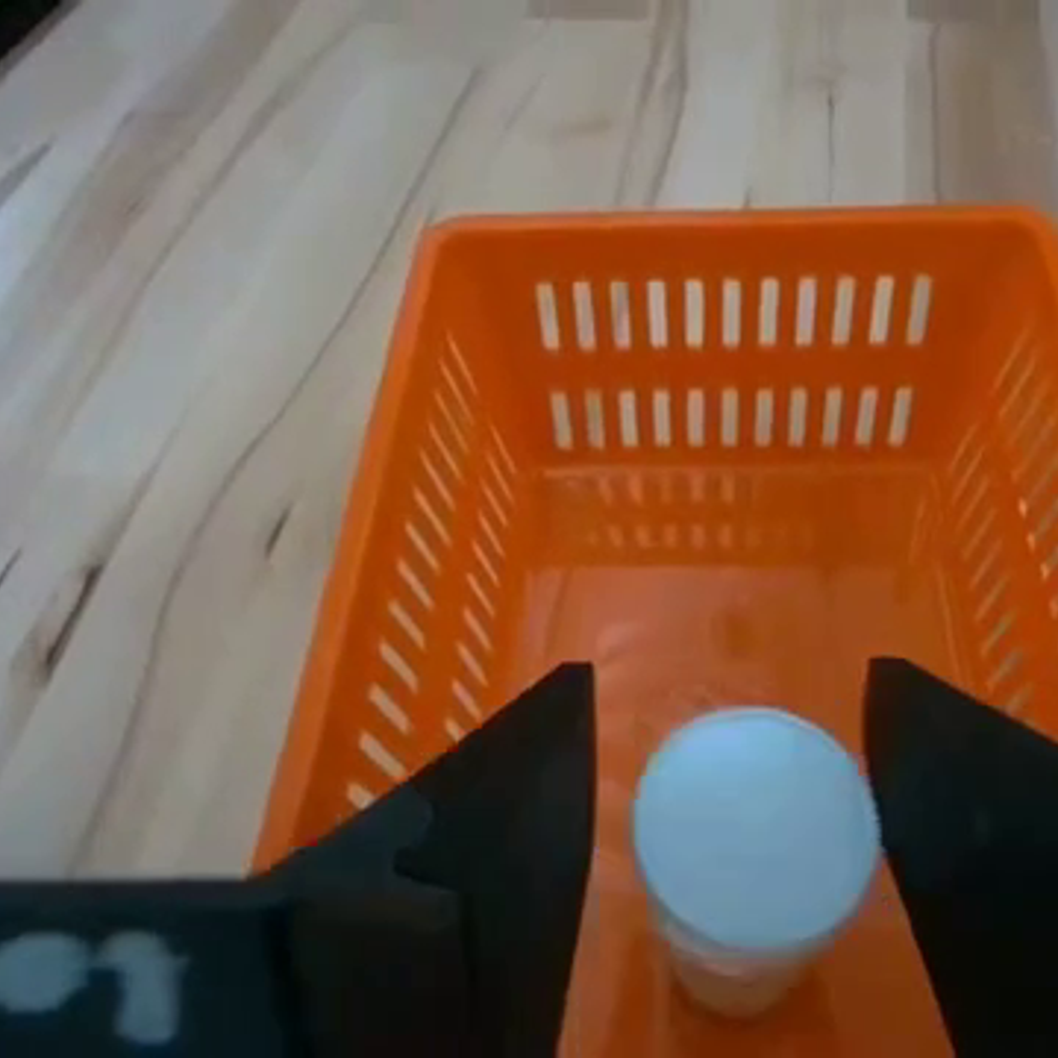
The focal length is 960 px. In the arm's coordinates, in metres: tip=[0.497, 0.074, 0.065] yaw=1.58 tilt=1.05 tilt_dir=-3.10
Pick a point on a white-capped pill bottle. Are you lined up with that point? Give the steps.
White-capped pill bottle: at (742, 839)
Spot straight below the gripper: (737, 888)
Offset right in the picture ≈ -0.001 m
Offset up in the picture ≈ -0.022 m (measured parallel to the ground, though from here the point appears above the landing spot)
Picture right, in the arm's axes = (cos(yaw), sin(yaw)) = (cos(1.58), sin(1.58)) = (-0.009, 1.000)
Picture up, in the arm's axes = (-sin(yaw), cos(yaw)) = (-1.000, -0.009)
Move = offset right × picture right + offset up × picture up = -0.001 × (-0.009, 1.000) + (-0.022) × (-1.000, -0.009) = (0.022, -0.001) m
New position = tip + move = (0.497, 0.074) + (0.022, -0.001) = (0.519, 0.073) m
Distance to move = √(0.022² + (-0.001)²) = 0.022 m
Lined up (within 0.02 m)? 0.022 ≥ 0.02, so no
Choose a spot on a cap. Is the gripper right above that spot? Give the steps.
Cap: at (677, 809)
Spot straight below the gripper: (737, 888)
Offset right in the picture ≈ -0.007 m
Offset up in the picture ≈ -0.019 m (measured parallel to the ground, though from here the point appears above the landing spot)
Picture right, in the arm's axes = (cos(yaw), sin(yaw)) = (cos(1.58), sin(1.58)) = (-0.009, 1.000)
Picture up, in the arm's axes = (-sin(yaw), cos(yaw)) = (-1.000, -0.009)
Move = offset right × picture right + offset up × picture up = -0.007 × (-0.009, 1.000) + (-0.019) × (-1.000, -0.009) = (0.019, -0.007) m
New position = tip + move = (0.497, 0.074) + (0.019, -0.007) = (0.516, 0.067) m
Distance to move = √(0.019² + (-0.007)²) = 0.02025 m
Lined up (within 0.02 m)? 0.02025 ≥ 0.02, so no
